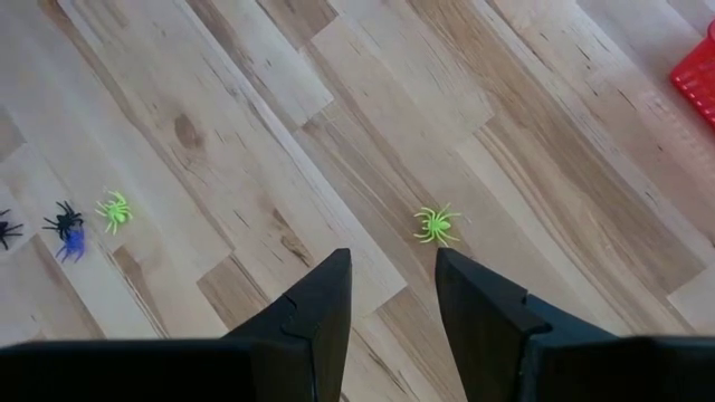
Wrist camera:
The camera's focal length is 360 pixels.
Operator here: in the gripper camera, should I jog up or down to aim at the red basket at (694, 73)? -> Up.
How much reach is still needed along the approach axis to get level with the red basket? Measure in centimetres. A rough figure will do. -> 15 centimeters.
Which side would I find the purple spider at (73, 247) on relative to my fingers, left or right? -> Left.
What is the distance that the fingertips are from the small yellow-green plastic spider at (438, 225)? Measure in centimetres. A rough figure will do. -> 16 centimeters.
Must the end effector translate rightward to align with the small black spider at (70, 218)? -> Nope.
How far apart sideways are the gripper tips and the red basket, and in what direction? Measure in centimetres. A rough figure will do. -> Right by 20 centimeters.
